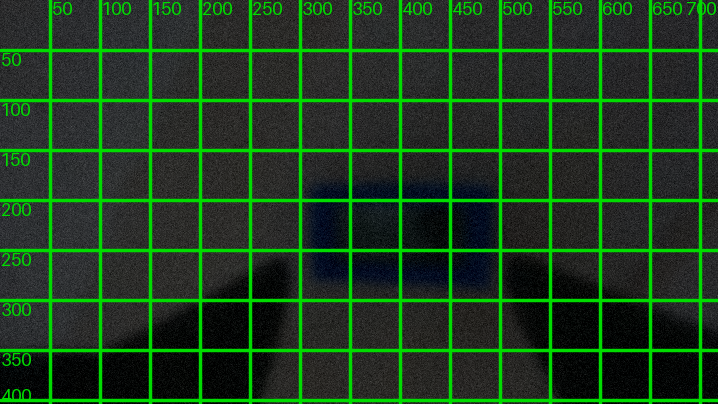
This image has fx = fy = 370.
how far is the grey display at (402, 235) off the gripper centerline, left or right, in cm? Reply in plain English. Laterally, the grey display at (402, 235) lies away from the gripper tips by 0.5 centimetres to the right.
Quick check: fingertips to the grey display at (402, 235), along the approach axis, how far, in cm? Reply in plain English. The grey display at (402, 235) lies ahead of the gripper tips, along the gripper axis, by 3.2 centimetres.
